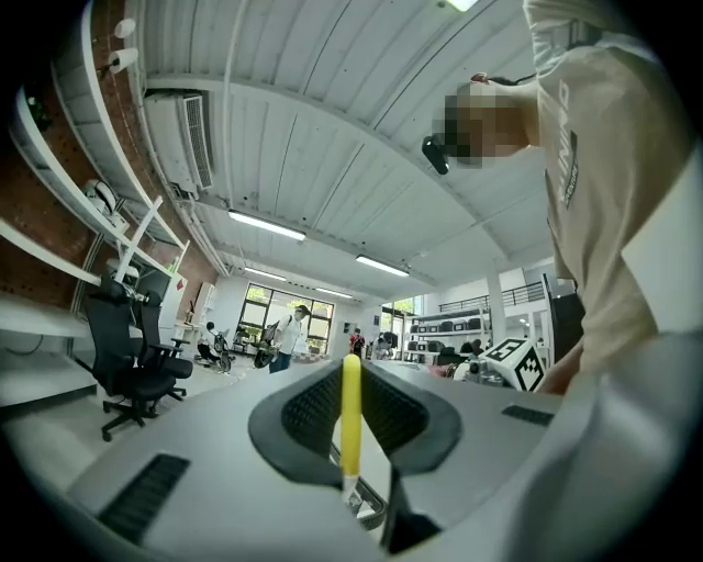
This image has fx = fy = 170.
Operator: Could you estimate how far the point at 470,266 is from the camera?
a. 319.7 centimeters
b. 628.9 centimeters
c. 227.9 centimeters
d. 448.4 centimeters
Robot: a.
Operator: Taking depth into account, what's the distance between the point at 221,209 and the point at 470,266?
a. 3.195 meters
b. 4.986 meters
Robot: b.
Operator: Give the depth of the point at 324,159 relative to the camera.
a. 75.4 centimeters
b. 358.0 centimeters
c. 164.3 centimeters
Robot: c.
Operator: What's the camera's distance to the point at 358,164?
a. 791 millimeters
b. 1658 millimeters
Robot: b.
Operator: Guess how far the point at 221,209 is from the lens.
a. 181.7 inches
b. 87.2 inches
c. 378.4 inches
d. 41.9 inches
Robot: b.
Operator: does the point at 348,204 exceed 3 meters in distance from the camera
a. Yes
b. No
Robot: b.
